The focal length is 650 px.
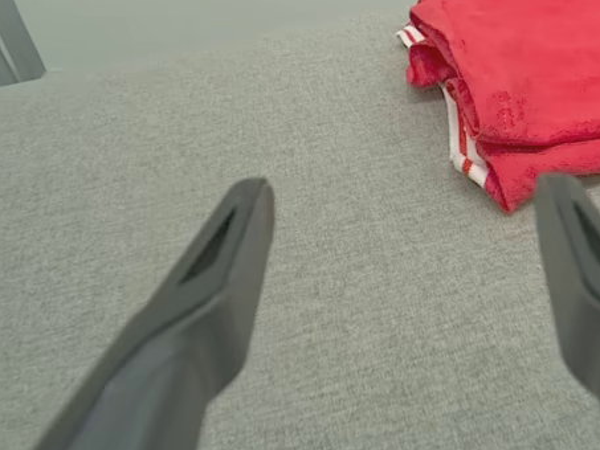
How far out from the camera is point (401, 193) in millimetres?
276

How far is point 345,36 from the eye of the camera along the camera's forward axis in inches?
16.63

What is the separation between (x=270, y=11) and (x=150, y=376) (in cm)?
73.0

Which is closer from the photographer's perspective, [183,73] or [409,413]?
[409,413]

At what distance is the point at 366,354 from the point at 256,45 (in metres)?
0.28

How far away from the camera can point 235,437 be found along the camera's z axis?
21.0 centimetres

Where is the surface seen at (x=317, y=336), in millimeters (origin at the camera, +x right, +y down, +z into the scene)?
(7, 38, 231)

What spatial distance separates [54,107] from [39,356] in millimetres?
199

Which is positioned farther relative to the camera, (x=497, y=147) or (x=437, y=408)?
(x=497, y=147)

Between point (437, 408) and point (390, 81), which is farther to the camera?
point (390, 81)

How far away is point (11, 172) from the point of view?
0.34 metres

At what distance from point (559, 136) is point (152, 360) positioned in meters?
0.22

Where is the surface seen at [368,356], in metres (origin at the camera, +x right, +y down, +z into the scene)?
(0.023, 0.043, 0.222)

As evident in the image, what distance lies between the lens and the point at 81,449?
6.7 cm

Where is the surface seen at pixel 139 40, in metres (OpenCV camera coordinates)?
(-0.184, -0.213, 0.758)

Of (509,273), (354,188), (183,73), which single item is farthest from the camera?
(183,73)

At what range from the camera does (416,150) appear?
298 mm

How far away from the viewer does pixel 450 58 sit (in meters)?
0.29

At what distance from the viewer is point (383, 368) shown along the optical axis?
0.22 meters

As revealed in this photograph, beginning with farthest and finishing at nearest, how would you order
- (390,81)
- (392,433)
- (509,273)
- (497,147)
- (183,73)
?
(183,73) > (390,81) > (497,147) > (509,273) > (392,433)

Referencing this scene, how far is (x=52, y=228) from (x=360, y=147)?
0.463 ft

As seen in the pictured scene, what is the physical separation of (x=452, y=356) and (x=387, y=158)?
0.11m

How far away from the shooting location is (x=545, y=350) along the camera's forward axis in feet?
0.69
